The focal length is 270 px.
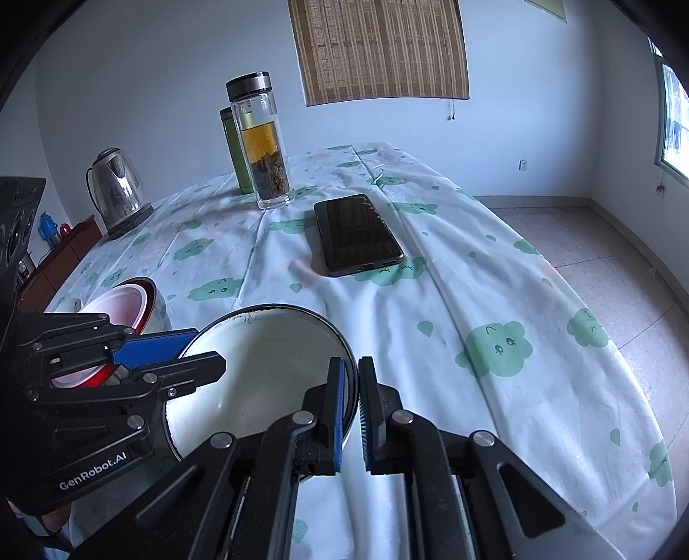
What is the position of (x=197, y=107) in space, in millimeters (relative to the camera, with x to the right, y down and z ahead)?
(-1002, -1263, 1218)

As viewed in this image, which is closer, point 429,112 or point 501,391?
point 501,391

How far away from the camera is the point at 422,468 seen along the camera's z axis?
5.5 centimetres

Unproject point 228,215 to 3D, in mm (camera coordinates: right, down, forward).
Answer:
(-199, -135, 396)

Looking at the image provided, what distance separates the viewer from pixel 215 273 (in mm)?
274

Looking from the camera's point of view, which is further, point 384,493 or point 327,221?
point 327,221

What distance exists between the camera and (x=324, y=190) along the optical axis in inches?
16.10

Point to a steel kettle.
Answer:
(118, 189)

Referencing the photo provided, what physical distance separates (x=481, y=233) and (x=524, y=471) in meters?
0.27

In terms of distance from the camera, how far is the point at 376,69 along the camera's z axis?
1251 millimetres

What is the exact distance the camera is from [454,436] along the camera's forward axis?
0.236ft

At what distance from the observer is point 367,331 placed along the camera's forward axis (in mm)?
188

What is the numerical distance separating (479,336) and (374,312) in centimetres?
8.1

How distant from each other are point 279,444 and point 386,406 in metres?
0.04

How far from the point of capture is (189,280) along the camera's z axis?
0.894 ft

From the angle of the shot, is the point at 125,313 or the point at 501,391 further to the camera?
the point at 125,313

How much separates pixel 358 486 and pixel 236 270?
24.1cm

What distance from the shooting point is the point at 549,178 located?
175.7 cm
